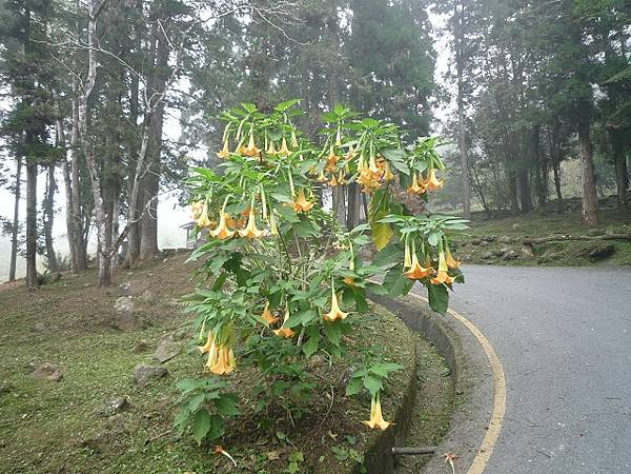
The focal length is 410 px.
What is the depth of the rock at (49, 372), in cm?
405.9
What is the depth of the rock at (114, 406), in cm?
320.7
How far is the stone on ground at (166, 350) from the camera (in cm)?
453.1
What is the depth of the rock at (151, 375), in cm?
378.7
